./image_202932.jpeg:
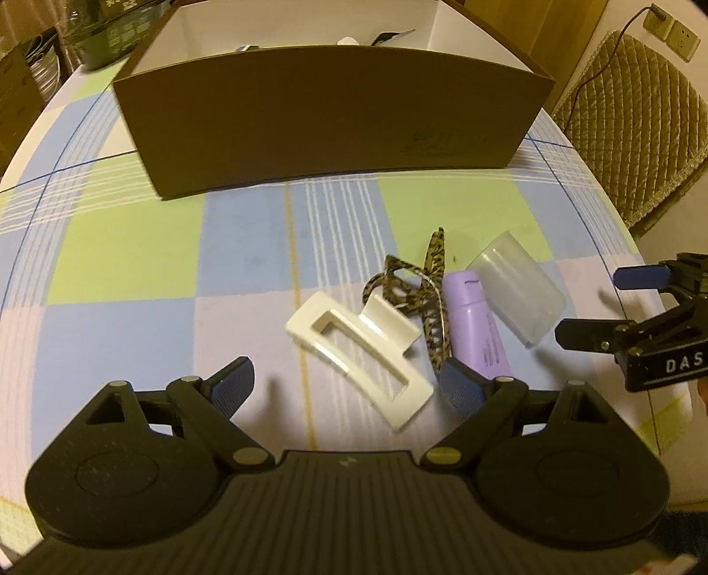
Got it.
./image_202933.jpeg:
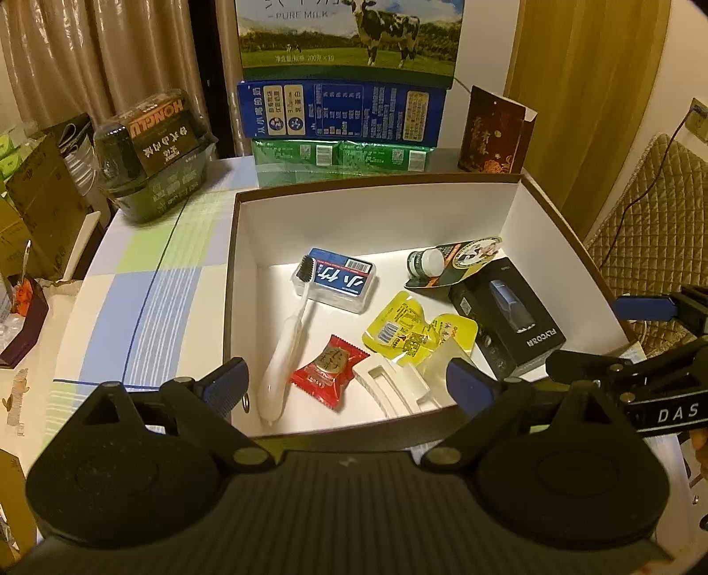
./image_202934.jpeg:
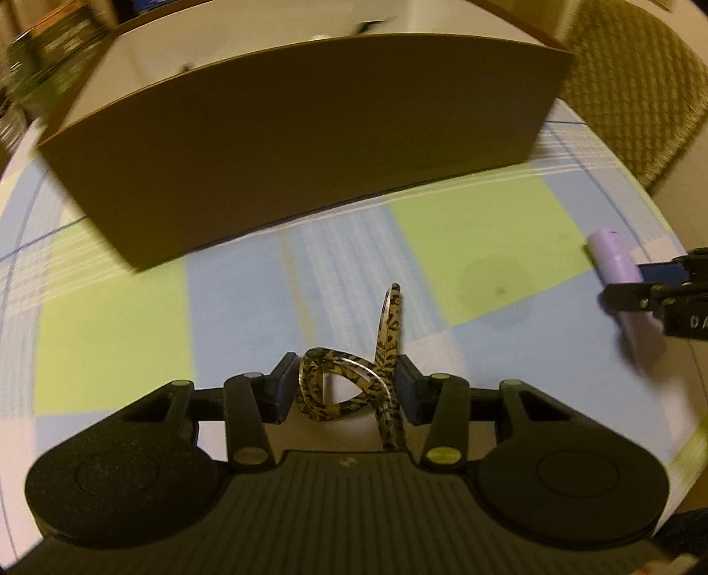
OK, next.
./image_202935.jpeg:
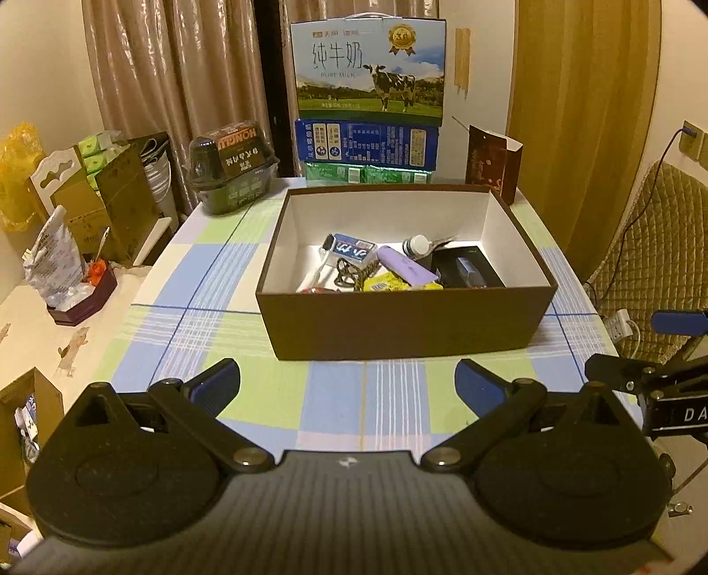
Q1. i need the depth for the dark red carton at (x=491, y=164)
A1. 563 mm

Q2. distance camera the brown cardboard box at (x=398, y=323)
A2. 334 mm

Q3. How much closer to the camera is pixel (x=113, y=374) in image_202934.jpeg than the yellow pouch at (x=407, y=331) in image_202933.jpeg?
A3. 161 mm

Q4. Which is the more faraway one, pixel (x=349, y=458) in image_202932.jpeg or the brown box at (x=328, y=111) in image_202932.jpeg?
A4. The brown box at (x=328, y=111) in image_202932.jpeg

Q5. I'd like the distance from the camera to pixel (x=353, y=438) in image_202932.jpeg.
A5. 167 mm

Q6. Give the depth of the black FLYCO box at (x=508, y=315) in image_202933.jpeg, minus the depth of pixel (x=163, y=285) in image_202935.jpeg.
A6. -188 mm

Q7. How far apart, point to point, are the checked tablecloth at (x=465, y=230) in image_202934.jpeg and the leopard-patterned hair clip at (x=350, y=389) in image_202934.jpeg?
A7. 122 mm

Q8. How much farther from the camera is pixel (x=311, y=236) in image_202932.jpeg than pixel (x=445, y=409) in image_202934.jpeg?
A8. 146 mm

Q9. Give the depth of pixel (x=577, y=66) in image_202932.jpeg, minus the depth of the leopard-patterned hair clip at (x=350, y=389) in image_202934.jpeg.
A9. 449 mm

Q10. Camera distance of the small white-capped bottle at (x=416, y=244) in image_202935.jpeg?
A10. 472 mm

